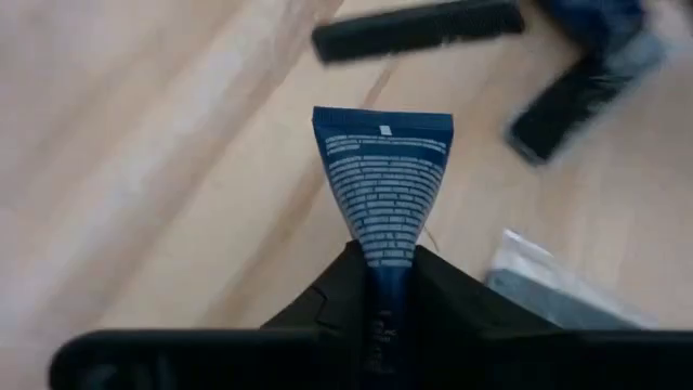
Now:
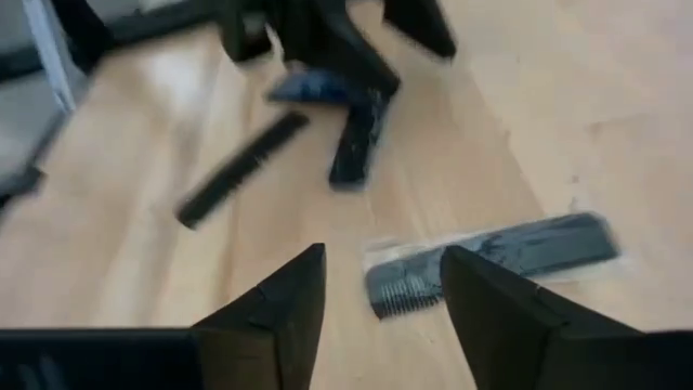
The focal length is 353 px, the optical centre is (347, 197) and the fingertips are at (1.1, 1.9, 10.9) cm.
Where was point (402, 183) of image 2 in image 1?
[583, 194]
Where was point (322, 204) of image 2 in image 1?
[483, 149]
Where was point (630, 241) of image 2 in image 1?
out of view
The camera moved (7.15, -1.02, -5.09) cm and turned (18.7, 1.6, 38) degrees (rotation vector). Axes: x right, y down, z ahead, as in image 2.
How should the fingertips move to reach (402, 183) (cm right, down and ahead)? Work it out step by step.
Match in image 1: (583, 194)
Lens distortion: small
With the camera's turn undone = (583, 194) rotated by (-18.7, -1.6, -38) degrees = (551, 163)
Shift in x = 551 - 402 = 149 px
Pixels from centre = 551 - 347 = 204 px
Depth = (focal length × move right - pixels from centre × move ahead) / shift = (353 × 7.15 - 204 × (-5.09)) / 149 = (2523.95 - (-1038.36)) / 149 = 3562.31 / 149 = 23.9 cm
Right of the camera = (x - centre x) × depth / focal length = (402 - 347) × 23.9 / 353 = 3.7 cm
Down from the camera = (y - centre y) × depth / focal length = (183 - 197) × 23.9 / 353 = -0.9 cm
From the fingertips = (right, down, depth) - fingertips = (3.7, -0.9, 23.9) - (1.1, 1.9, 10.9) = (2.6, -2.8, 13.0) cm
Is that point where the fingertips would close? no
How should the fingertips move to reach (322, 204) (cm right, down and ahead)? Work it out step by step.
Match in image 1: (483, 149)
Lens distortion: small
With the camera's turn undone = (483, 149) rotated by (-18.7, -1.6, -38) degrees = (449, 188)
Shift in x = 449 - 322 = 127 px
Pixels from centre = 449 - 347 = 102 px
Depth = (focal length × move right - pixels from centre × move ahead) / shift = (353 × 7.15 - 102 × (-5.09)) / 127 = (2523.95 - (-519.18)) / 127 = 3043.13 / 127 = 24.0 cm
Right of the camera = (x - centre x) × depth / focal length = (322 - 347) × 24.0 / 353 = -1.7 cm
Down from the camera = (y - centre y) × depth / focal length = (204 - 197) × 24.0 / 353 = 0.5 cm
From the fingertips = (right, down, depth) - fingertips = (-1.7, 0.5, 24.0) - (1.1, 1.9, 10.9) = (-2.8, -1.4, 13.1) cm
Is that point where the fingertips would close? no
